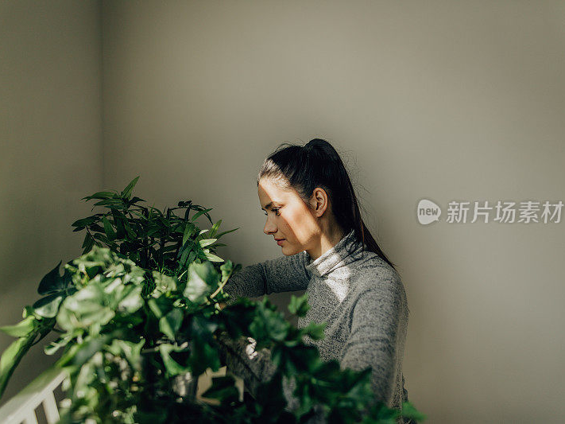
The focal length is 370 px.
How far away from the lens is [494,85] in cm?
145

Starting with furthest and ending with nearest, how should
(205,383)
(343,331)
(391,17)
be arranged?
(391,17), (343,331), (205,383)

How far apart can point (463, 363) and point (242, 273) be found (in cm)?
104

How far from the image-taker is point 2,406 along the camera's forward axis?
0.67 meters

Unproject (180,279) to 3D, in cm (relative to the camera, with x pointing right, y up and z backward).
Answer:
(-28, -18, -101)

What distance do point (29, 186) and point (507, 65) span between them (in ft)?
5.54

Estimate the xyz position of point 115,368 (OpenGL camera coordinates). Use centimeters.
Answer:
(-28, -26, -63)

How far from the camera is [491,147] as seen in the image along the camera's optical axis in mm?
1480

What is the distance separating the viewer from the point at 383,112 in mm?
1471

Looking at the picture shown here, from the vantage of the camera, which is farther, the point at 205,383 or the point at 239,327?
the point at 205,383

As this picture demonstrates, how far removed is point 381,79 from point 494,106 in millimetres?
450

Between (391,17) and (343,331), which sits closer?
(343,331)

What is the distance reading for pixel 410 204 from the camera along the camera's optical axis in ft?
4.98

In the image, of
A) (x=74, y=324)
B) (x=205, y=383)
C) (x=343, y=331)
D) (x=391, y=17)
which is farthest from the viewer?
(x=391, y=17)

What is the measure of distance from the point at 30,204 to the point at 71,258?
0.92 ft

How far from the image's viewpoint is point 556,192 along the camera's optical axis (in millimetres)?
1516

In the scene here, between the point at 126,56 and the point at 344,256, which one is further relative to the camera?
the point at 126,56

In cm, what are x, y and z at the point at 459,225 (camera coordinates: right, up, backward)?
(71, -5, -152)

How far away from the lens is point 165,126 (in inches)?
58.3

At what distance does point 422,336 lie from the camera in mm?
1591

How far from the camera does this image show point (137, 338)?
2.25 ft

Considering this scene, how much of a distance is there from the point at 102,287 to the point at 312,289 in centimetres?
81

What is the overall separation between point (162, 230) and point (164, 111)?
0.58m
